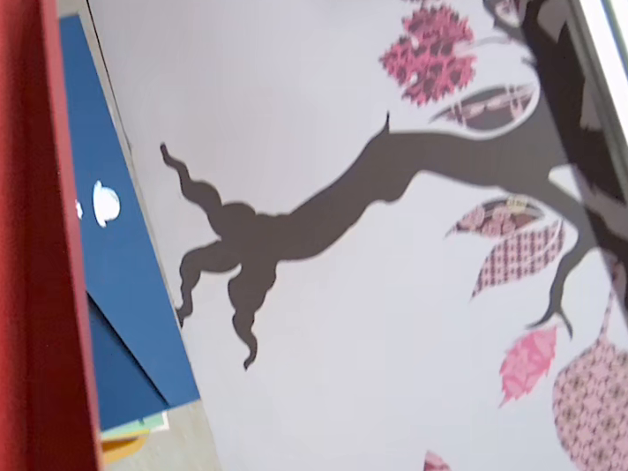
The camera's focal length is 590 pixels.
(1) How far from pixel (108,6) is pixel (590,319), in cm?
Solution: 57.2 cm or so.
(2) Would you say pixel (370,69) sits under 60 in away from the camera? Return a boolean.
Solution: true
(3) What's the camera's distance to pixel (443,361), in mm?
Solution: About 658 mm.
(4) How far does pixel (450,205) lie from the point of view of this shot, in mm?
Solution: 653 mm from the camera.
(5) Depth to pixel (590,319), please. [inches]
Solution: The camera is 25.3 in from pixel (590,319).
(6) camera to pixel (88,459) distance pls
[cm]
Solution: Approximately 8.7 cm.
